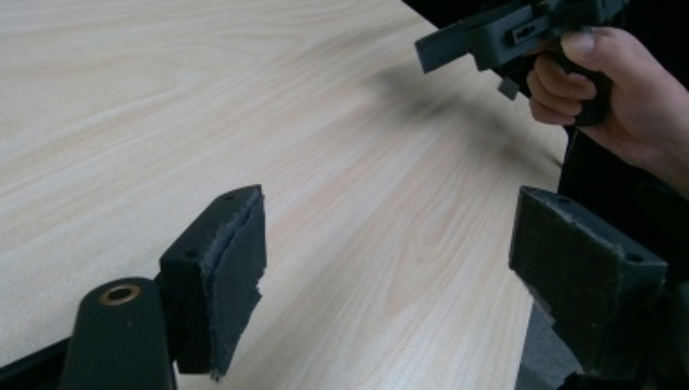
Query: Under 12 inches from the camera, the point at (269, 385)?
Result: yep
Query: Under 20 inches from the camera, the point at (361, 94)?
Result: yep
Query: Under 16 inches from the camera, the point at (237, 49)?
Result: yep
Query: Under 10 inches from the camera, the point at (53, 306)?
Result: yep
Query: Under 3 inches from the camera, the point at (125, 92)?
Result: nope
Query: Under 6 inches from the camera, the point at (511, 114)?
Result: nope
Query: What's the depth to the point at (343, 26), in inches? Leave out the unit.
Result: 13.6
